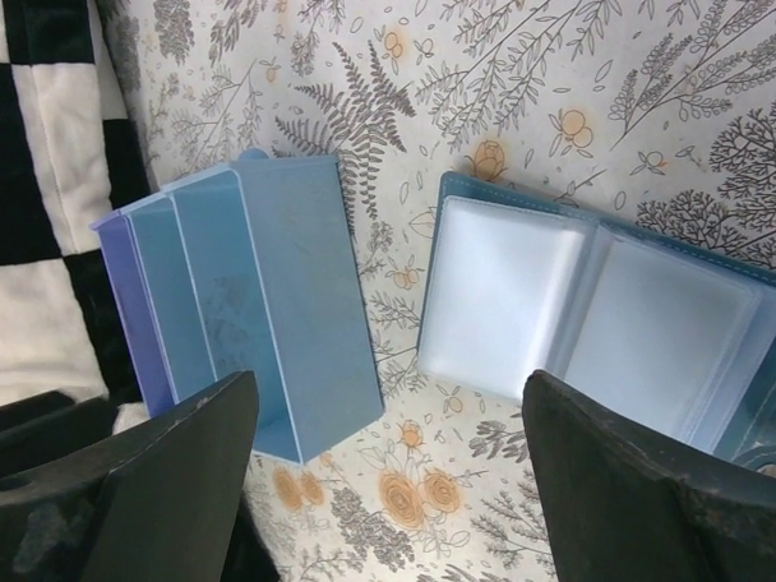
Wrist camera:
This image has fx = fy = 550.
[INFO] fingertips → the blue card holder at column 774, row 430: 15.2 cm
